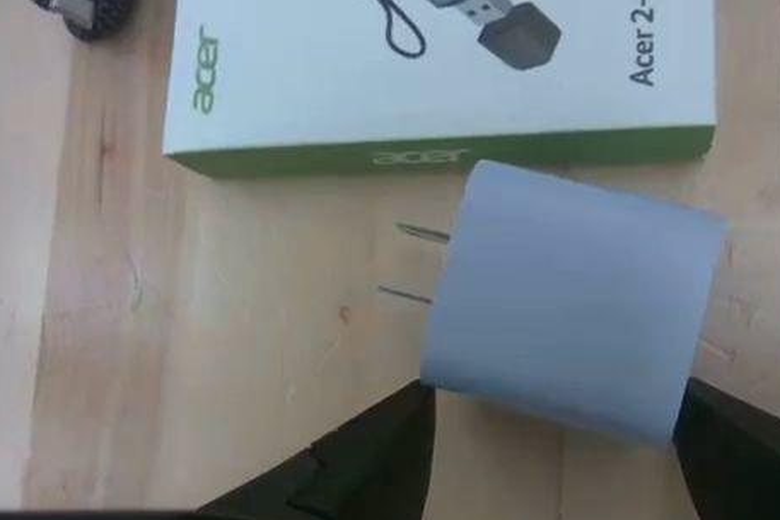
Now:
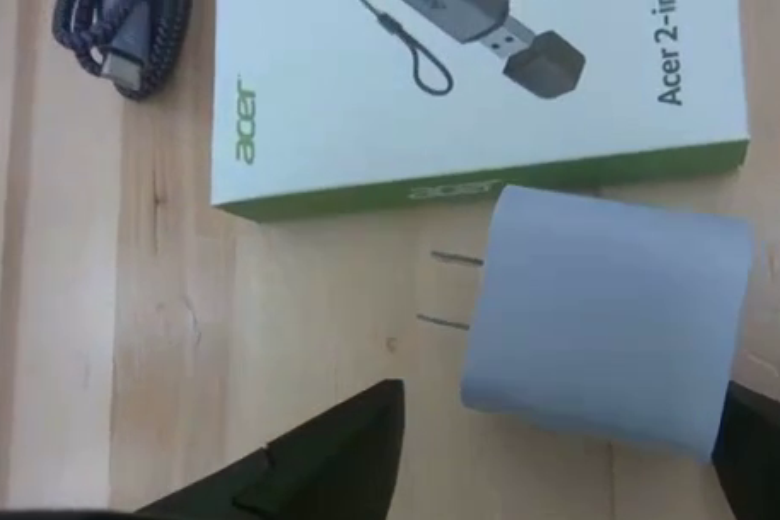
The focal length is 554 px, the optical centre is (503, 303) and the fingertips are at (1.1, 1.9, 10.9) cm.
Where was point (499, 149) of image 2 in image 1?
[466, 117]
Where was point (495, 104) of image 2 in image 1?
[466, 72]
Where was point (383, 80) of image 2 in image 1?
[353, 38]
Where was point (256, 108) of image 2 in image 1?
[218, 56]
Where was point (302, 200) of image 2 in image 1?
[261, 156]
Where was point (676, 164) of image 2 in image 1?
[643, 145]
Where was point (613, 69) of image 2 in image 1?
[587, 45]
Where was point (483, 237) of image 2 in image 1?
[451, 212]
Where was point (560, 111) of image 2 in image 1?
[531, 83]
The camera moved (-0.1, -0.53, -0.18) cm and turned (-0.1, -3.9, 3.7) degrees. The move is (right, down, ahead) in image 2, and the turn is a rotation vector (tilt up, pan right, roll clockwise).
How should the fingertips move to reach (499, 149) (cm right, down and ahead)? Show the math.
In image 1: (466, 117)
Lens distortion: small
With the camera's turn undone = (466, 117) rotated by (0.1, 3.9, -3.7) degrees = (492, 118)
Disparity in y = 118 - 149 = -31 px
Pixels from centre = 118 - 303 = -185 px
Depth = (focal length * move down - pixels from centre * move ahead) / disparity = (554 * (-0.53) - (-185) * (-0.18)) / (-31) = (-293.62 - 33.3) / (-31) = -326.92 / (-31) = 10.5 cm
Right of the camera = (x - centre x) * depth / focal length = (499 - 503) * 10.5 / 554 = -0.1 cm
Down from the camera = (y - centre y) * depth / focal length = (149 - 303) * 10.5 / 554 = -2.9 cm
From the fingertips = (right, down, depth) - fingertips = (-0.1, -2.9, 10.5) - (1.1, 1.9, 10.9) = (-1.2, -4.8, -0.4) cm
Would the fingertips close on that exact spot? no
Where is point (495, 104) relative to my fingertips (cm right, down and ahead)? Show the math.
In image 1: (466, 72)
Lens distortion: small
With the camera's turn undone = (466, 72) rotated by (0.1, 3.9, -3.7) degrees = (489, 73)
Disparity in y = 73 - 104 = -31 px
Pixels from centre = 73 - 303 = -230 px
Depth = (focal length * move down - pixels from centre * move ahead) / disparity = (554 * (-0.53) - (-230) * (-0.18)) / (-31) = (-293.62 - 41.4) / (-31) = -335.02 / (-31) = 10.8 cm
Right of the camera = (x - centre x) * depth / focal length = (495 - 503) * 10.8 / 554 = -0.2 cm
Down from the camera = (y - centre y) * depth / focal length = (104 - 303) * 10.8 / 554 = -3.9 cm
From the fingertips = (right, down, depth) - fingertips = (-0.2, -3.9, 10.8) - (1.1, 1.9, 10.9) = (-1.3, -5.8, -0.1) cm
Would the fingertips close on that exact spot? no
